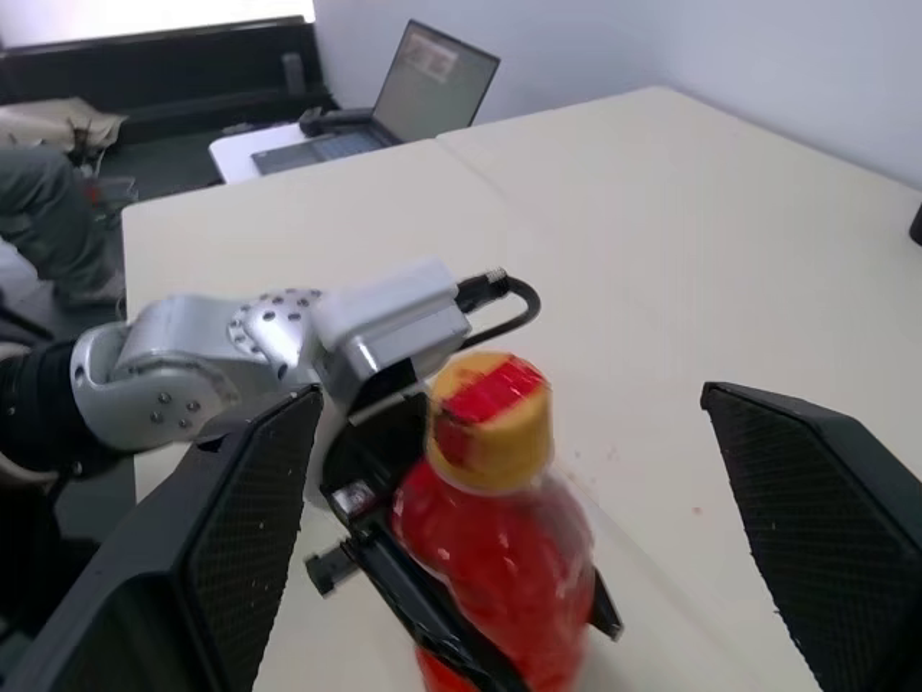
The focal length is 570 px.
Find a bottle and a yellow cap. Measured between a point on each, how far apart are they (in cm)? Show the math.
Bottle: pixel (484, 518), depth ≈ 13.9 cm
Yellow cap: pixel (491, 440), depth ≈ 12.2 cm
Offset across the image ≈ 2.2 cm
Depth offset = 13.9 - 12.2 = 1.7 cm
Straight-line distance = sqrt(offset across the image^2 + depth offset^2) = sqrt(2.2^2 + 1.7^2) = 2.8 cm
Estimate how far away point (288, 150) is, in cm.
106.9
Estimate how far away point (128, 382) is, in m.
0.228
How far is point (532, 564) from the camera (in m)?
0.141
